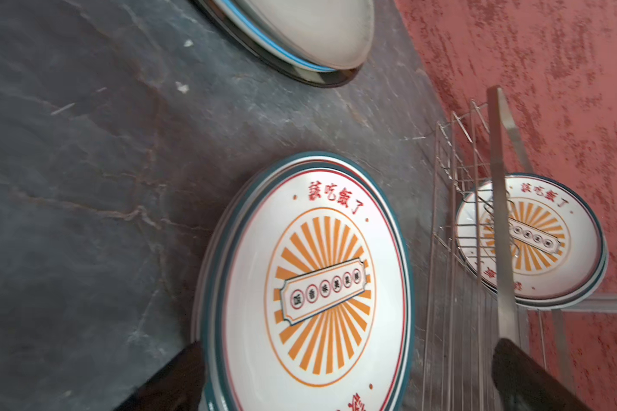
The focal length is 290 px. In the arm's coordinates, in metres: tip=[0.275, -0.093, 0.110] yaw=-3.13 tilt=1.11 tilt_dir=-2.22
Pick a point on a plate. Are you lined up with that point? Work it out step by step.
Plate: pixel (302, 326)
Where the gripper would land if it went straight down: (226, 340)
Offset right in the picture ≈ 0.054 m
Offset up in the picture ≈ 0.001 m
Picture right, in the arm's axes = (cos(yaw), sin(yaw)) = (cos(-3.13), sin(-3.13)) = (-1.000, -0.012)
Picture up, in the arm's axes = (-sin(yaw), cos(yaw)) = (0.012, -1.000)
Move = offset right * picture right + offset up * picture up = 0.054 * (-1.000, -0.012) + 0.001 * (0.012, -1.000) = (-0.054, -0.002) m
Target = tip + move = (0.275, -0.093) + (-0.054, -0.002) = (0.221, -0.095) m
Distance to move = sqrt((-0.054)^2 + (-0.002)^2) = 0.054 m
Lined up (within 0.02 m)? 0.054 >= 0.02, so no
